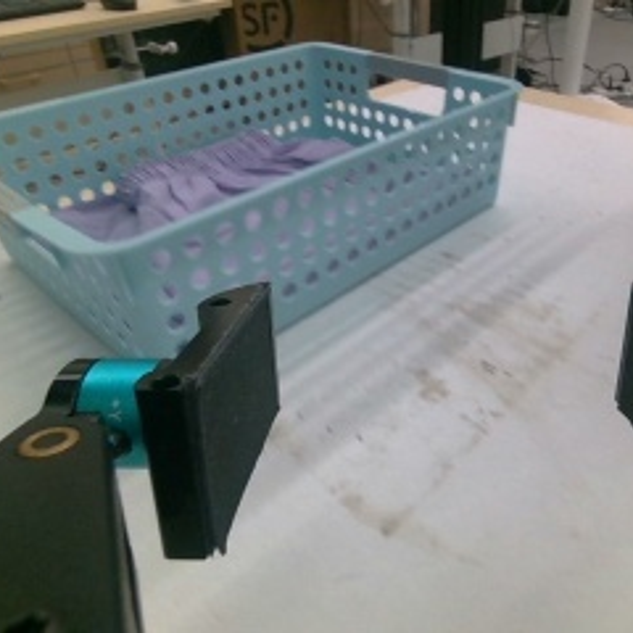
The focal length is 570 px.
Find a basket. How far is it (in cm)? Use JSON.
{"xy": [341, 199], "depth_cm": 28.9}
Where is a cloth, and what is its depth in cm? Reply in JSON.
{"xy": [196, 185], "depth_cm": 37.7}
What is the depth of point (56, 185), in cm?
36.1
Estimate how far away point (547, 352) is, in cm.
28.7
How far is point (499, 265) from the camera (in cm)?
35.3
